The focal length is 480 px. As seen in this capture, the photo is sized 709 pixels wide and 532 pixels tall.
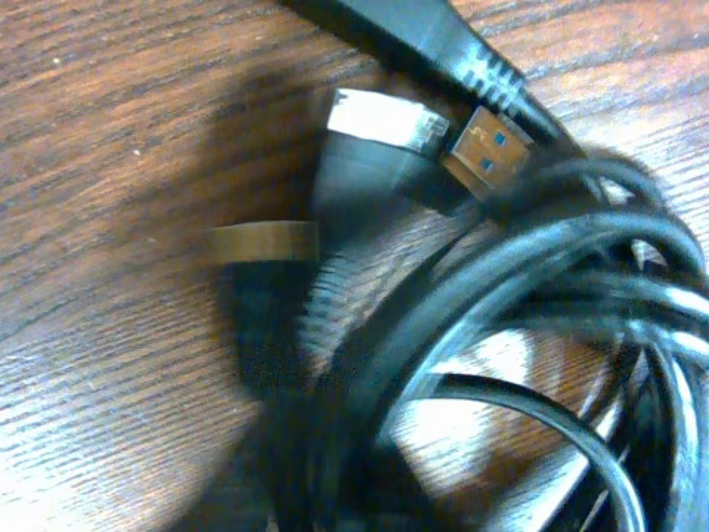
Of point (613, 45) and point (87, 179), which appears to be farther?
point (613, 45)

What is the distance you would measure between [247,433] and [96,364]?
3.5cm

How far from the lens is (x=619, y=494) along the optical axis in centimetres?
11.5

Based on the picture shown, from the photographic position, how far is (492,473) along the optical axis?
4.96 inches

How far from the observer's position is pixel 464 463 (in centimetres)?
12.3

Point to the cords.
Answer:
(563, 325)

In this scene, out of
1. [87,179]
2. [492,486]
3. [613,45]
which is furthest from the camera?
[492,486]

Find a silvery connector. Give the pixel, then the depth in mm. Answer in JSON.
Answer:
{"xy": [380, 126], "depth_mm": 88}

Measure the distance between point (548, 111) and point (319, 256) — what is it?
5.8 cm

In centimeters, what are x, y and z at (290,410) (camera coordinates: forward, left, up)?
(9.9, 1.4, -3.0)

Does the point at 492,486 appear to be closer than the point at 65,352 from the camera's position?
No

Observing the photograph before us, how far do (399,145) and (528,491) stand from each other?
9.9cm

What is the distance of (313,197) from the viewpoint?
3.63 inches

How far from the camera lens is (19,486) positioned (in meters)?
0.092

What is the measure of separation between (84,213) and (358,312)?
2.16 inches

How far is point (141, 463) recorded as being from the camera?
0.098 meters

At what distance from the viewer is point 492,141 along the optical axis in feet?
0.308

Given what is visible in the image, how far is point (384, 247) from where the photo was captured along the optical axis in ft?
0.318

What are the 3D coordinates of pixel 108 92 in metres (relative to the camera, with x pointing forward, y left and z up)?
(0.080, 0.042, 0.030)

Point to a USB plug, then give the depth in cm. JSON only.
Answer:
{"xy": [491, 148], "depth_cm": 9.4}
